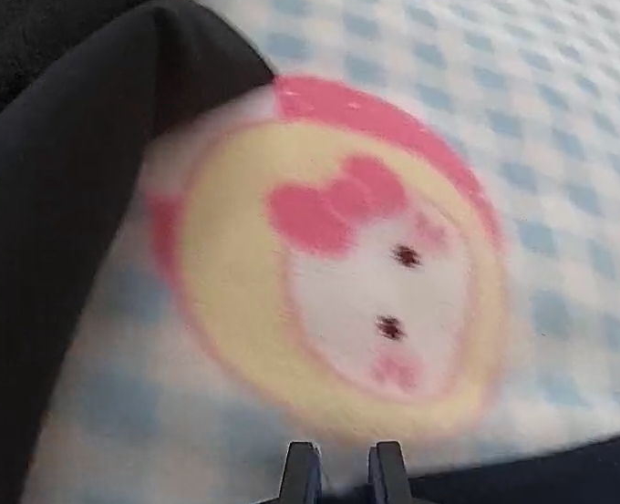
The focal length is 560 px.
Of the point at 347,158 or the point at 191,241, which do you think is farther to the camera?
the point at 347,158

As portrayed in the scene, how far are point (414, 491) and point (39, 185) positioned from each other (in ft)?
0.339

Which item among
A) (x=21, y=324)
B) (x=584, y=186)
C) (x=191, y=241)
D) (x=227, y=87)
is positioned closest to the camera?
(x=21, y=324)

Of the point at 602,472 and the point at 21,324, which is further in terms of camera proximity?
the point at 602,472

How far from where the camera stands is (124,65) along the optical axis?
0.328ft

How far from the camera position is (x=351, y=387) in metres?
0.134

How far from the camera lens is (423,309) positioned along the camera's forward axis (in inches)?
6.06

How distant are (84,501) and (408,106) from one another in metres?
0.166

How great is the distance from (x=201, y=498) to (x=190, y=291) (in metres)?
0.049

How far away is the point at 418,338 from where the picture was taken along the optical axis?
0.148 meters

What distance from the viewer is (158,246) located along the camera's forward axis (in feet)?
0.451

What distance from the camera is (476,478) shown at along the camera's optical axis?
12.7cm

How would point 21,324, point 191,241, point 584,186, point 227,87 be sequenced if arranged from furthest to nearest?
point 584,186
point 227,87
point 191,241
point 21,324

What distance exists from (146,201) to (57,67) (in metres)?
0.055

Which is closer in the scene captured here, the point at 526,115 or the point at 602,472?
the point at 602,472

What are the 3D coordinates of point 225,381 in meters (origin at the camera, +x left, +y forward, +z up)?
(0.019, 0.125, -0.029)

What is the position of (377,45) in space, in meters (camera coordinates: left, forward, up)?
(-0.026, 0.217, 0.085)

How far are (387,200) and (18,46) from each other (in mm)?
114

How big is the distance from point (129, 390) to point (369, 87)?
0.450 ft

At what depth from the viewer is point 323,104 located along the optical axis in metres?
0.185

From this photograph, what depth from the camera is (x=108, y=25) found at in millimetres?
101

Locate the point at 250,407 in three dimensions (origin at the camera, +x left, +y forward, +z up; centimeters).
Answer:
(1.4, 12.3, -3.5)

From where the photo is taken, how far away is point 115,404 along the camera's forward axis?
0.373ft
